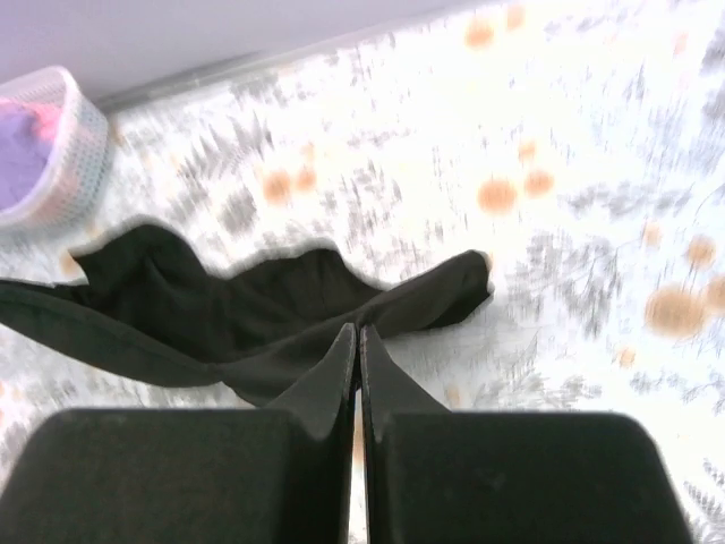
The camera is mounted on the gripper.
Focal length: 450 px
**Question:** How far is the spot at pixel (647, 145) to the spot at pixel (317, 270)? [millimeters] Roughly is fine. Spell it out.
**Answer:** three hundred thirty-four millimetres

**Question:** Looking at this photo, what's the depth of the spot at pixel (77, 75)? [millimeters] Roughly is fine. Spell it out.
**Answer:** seven hundred eleven millimetres

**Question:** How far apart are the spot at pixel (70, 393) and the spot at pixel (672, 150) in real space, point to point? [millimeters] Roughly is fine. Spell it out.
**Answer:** seven hundred twenty-eight millimetres

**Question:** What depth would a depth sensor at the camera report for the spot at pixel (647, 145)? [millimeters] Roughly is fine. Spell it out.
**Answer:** three hundred ninety-three millimetres

